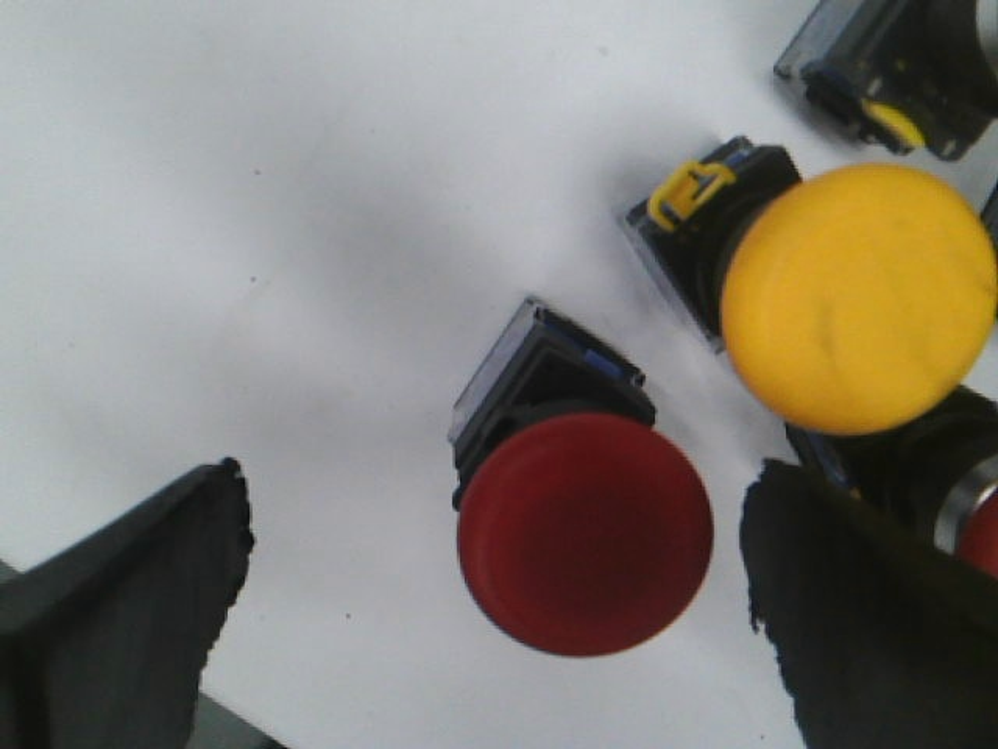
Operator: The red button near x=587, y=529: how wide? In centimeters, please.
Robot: Probably around 3.8 centimeters.
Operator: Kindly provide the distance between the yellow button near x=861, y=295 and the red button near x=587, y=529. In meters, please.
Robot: About 0.051 meters.
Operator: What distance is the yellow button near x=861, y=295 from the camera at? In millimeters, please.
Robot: Close to 107 millimeters.
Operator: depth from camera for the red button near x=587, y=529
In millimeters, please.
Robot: Somewhere near 112 millimeters.
